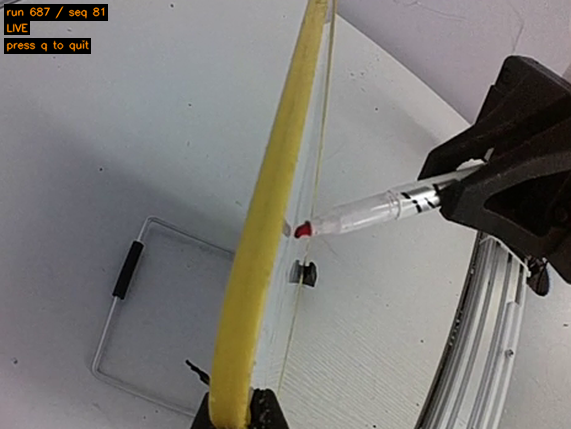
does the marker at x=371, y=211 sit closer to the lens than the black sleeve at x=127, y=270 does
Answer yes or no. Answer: Yes.
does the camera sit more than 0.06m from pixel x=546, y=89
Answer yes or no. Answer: Yes.
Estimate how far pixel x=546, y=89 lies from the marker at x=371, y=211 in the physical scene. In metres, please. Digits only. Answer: 0.104
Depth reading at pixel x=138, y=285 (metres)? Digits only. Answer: 0.345
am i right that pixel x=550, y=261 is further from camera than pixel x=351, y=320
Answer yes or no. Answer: No.
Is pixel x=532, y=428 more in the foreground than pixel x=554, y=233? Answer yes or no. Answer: No.
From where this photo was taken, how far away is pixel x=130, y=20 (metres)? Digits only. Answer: 0.506
